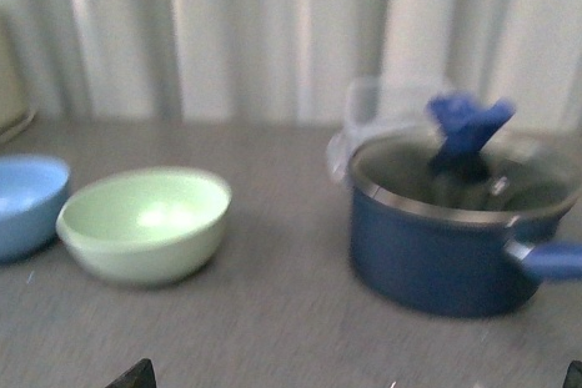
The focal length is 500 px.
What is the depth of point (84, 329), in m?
0.357
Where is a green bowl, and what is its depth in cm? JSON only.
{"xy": [147, 225], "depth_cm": 45.8}
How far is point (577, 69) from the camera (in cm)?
67.7
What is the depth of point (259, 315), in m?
0.372
